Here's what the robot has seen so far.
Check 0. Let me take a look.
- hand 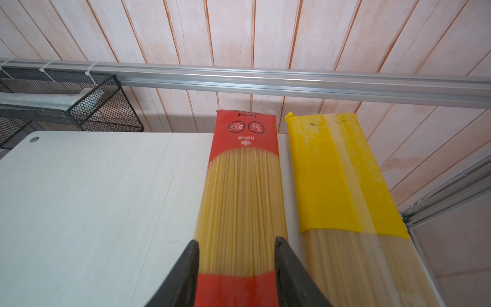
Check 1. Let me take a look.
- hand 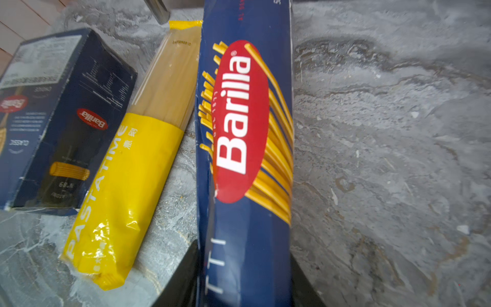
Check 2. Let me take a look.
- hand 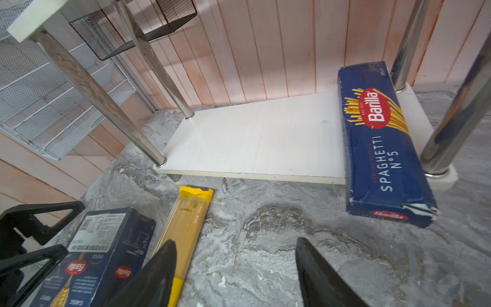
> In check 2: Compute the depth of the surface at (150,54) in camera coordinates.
around 392mm
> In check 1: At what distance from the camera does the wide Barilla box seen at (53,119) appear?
around 171mm
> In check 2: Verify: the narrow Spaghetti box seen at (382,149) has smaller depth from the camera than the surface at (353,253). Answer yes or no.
yes
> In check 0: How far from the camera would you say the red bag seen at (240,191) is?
around 160mm
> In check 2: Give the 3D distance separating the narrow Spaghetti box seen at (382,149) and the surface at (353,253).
around 139mm
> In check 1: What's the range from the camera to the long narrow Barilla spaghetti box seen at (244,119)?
around 78mm
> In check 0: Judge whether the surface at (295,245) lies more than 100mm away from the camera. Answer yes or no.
yes
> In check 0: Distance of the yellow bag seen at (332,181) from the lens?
around 163mm
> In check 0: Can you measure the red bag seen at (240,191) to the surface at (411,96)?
around 295mm
